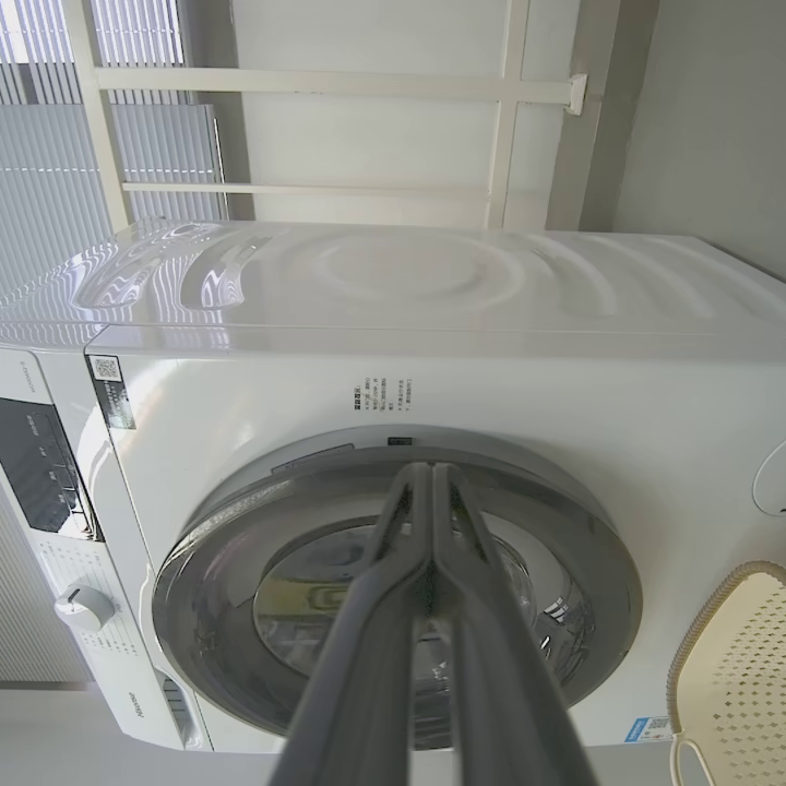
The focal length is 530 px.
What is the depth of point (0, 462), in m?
0.439
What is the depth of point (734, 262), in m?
0.610
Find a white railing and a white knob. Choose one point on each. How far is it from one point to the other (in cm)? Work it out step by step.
White railing: pixel (500, 88), depth ≈ 98.1 cm
White knob: pixel (83, 607), depth ≈ 50.8 cm
Offset across the image ≈ 91.0 cm
Depth offset = 98.1 - 50.8 = 47.3 cm
Straight-line distance = √(offset across the image² + depth offset²) = √(91.0² + 47.3²) = 102.6 cm
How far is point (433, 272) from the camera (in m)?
0.525
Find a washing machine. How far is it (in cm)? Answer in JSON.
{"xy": [210, 383], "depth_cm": 38.7}
